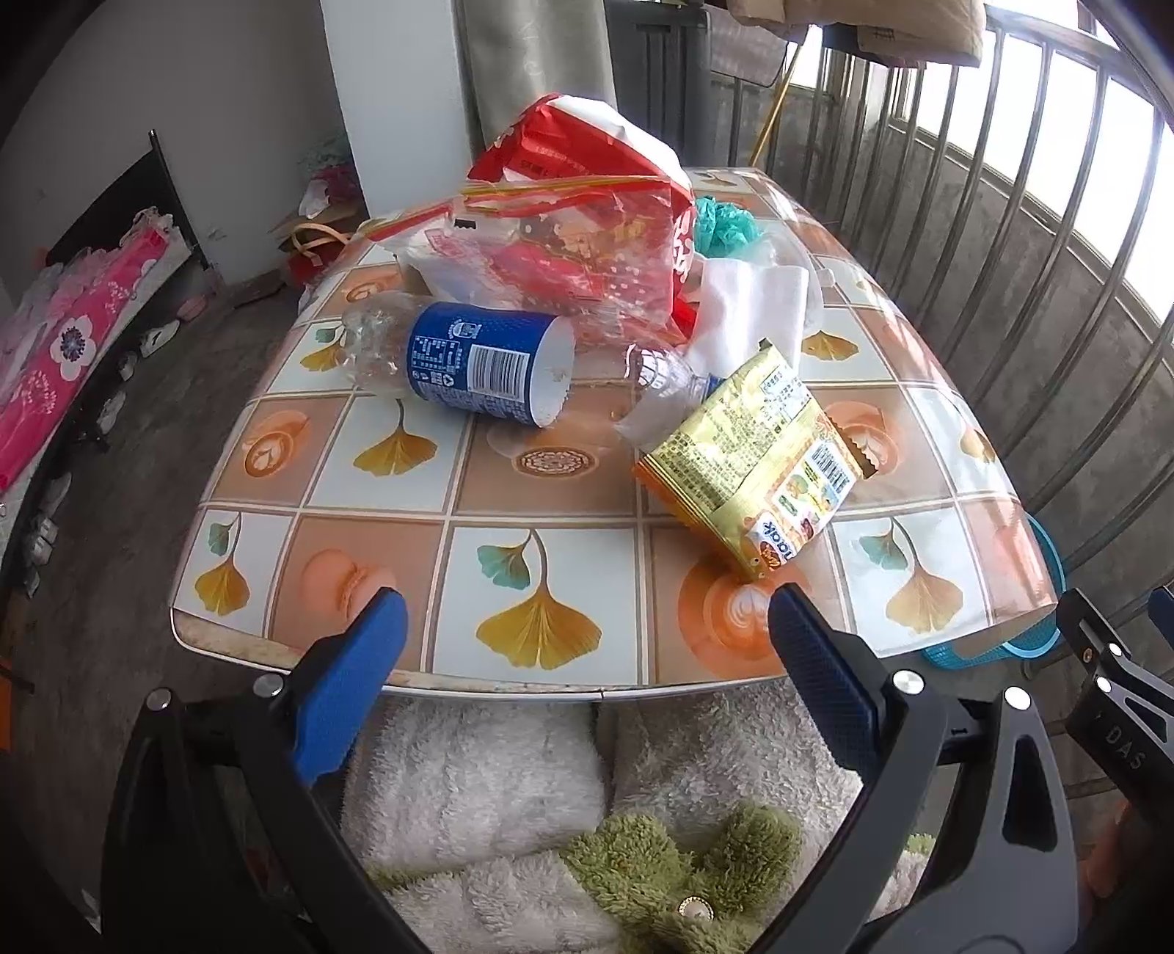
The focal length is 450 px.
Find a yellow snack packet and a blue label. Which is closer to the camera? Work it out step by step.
Yellow snack packet: at (756, 461), depth ≈ 20.1 cm
Blue label: at (469, 360), depth ≈ 22.9 cm
Compare the depths: 20.1 < 22.9
Closer to the camera: yellow snack packet
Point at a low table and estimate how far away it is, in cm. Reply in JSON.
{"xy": [543, 514], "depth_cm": 23.4}
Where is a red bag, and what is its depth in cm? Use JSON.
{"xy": [587, 161], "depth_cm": 22.6}
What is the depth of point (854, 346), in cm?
32.0
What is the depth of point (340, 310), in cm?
37.6
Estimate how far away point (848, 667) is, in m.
0.071
